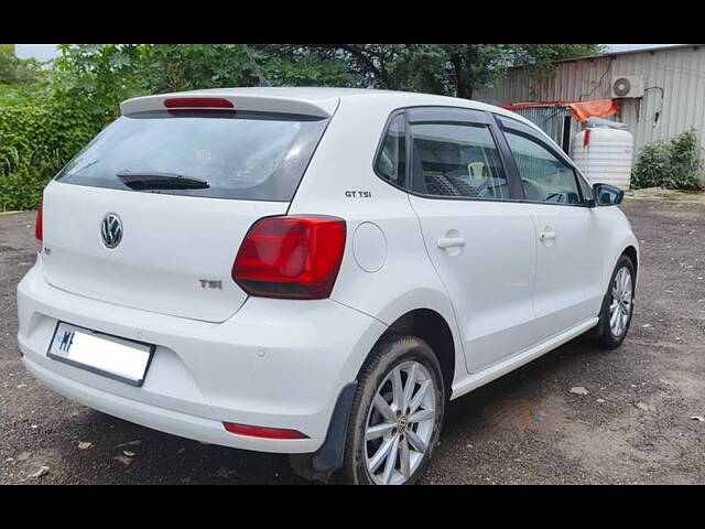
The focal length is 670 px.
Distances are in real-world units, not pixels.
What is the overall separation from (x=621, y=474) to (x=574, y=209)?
1650mm

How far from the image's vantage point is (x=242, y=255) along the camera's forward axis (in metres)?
2.27

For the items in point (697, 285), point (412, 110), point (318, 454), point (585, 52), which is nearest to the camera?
point (318, 454)

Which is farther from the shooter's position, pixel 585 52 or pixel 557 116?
pixel 585 52

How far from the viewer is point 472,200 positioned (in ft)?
10.3

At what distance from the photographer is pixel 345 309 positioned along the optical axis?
7.61 ft

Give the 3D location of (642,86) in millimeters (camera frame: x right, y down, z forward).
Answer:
(6910, -4235, 15883)

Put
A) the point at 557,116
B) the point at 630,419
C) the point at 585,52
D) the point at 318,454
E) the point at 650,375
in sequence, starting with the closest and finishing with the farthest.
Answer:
the point at 318,454 → the point at 630,419 → the point at 650,375 → the point at 557,116 → the point at 585,52

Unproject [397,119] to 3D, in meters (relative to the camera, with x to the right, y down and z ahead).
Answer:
(0.19, -0.62, 2.87)

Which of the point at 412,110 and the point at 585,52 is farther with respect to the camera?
the point at 585,52

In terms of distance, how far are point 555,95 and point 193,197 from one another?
1708cm

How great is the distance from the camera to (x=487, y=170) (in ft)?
11.2

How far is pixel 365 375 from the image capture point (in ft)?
8.04

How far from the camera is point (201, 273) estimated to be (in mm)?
2324

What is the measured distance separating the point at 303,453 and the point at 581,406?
7.00 ft

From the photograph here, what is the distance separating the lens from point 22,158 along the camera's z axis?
10.8m

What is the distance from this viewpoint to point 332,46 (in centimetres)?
1578

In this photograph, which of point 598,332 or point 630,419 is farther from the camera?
point 598,332

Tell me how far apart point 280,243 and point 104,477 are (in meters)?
1.44

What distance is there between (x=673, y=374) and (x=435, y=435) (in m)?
2.24

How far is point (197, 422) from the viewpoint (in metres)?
2.27

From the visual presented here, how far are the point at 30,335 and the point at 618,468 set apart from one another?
266cm

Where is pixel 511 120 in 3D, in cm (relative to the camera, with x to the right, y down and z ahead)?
(90, -81, 376)
